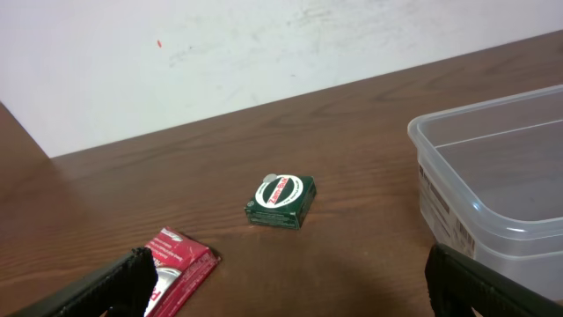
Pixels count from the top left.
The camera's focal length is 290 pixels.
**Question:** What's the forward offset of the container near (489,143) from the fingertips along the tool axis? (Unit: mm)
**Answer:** 188 mm

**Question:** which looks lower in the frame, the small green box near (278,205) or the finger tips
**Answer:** the finger tips

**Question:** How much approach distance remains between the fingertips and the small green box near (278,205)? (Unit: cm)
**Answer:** 18.6 cm

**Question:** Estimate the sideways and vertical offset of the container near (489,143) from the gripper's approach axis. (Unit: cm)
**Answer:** right: 20.5 cm / down: 3.8 cm

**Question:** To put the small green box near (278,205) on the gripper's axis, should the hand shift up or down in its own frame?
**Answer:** down

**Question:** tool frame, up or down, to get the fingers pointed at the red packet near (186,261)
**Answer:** down

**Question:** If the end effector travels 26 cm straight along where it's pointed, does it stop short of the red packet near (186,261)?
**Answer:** no

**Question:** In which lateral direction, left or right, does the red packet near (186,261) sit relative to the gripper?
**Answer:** left

